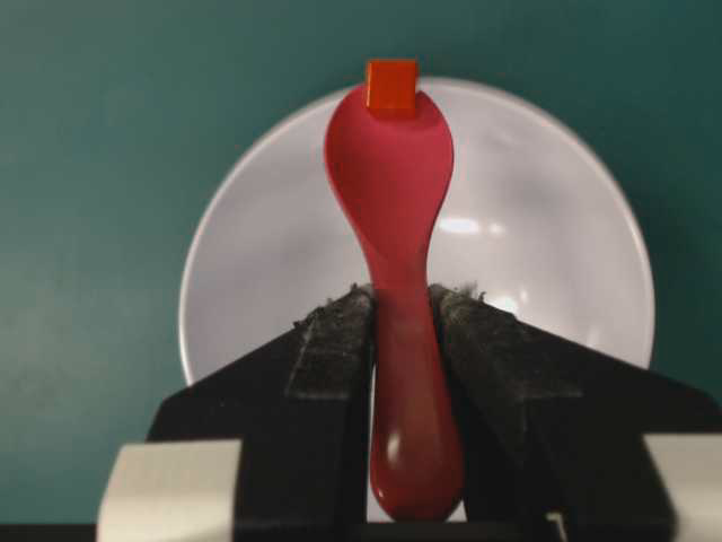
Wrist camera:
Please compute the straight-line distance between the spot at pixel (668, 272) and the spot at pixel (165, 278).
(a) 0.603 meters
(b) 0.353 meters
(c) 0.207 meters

c

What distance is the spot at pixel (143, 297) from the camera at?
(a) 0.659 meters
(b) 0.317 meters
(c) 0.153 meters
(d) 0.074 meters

b

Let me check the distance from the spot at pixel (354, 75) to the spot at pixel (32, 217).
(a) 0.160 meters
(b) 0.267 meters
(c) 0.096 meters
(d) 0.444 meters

a

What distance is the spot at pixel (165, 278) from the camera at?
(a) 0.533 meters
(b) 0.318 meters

b

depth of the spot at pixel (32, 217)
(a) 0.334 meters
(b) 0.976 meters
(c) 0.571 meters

a

